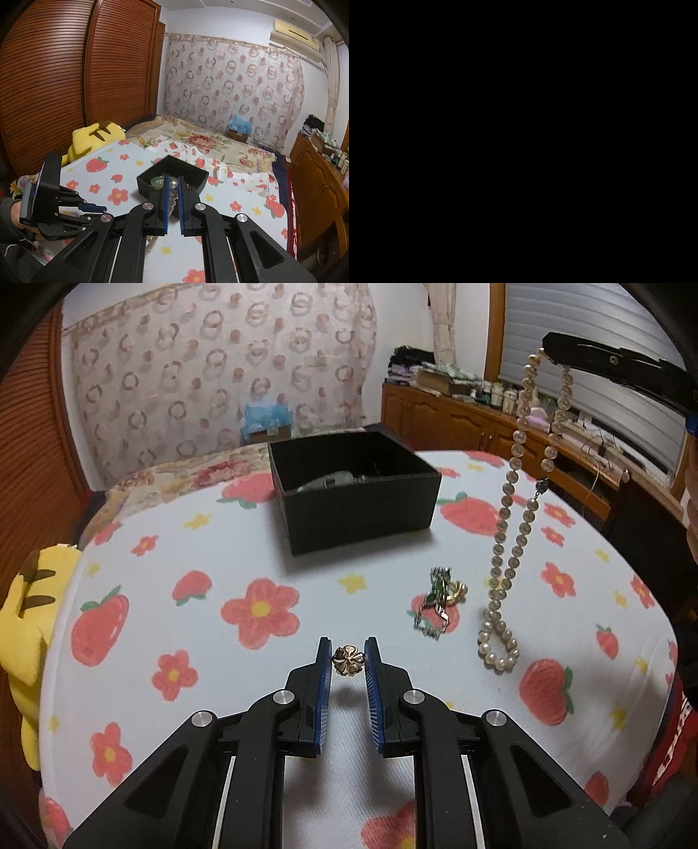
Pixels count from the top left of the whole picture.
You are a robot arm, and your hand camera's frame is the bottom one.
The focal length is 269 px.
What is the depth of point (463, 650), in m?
0.155
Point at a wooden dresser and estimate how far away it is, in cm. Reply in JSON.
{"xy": [479, 422], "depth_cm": 119.7}
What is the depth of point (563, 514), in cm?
28.6
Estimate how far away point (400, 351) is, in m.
1.512
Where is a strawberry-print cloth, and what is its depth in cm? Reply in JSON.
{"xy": [218, 509], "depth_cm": 26.0}
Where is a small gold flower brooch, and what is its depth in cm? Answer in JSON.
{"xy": [348, 660], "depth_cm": 12.9}
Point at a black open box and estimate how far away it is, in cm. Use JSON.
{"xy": [353, 487], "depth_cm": 18.0}
